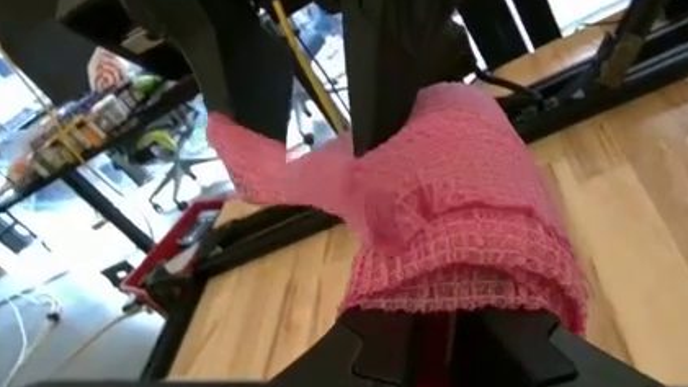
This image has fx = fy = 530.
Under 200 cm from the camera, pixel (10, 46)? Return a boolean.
false
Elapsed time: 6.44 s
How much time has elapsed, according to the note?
6.44 seconds
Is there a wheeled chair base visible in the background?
Yes, a wheeled chair base can be seen in the background.
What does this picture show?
It shows black gripper parts handling a pink textured cloth over a wooden tabletop in a cluttered workspace.
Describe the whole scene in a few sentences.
A piece of pink textured fabric is held among black gripper parts above a light wooden surface. Behind it are black frame bars, a red container and a shelf or table crowded with small items. A chair with a wheeled base stands on the pale floor further back.
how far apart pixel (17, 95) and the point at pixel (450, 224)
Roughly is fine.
427 cm
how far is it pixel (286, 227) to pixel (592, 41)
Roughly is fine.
40 cm
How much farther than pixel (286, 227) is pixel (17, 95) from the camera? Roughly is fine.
302 cm
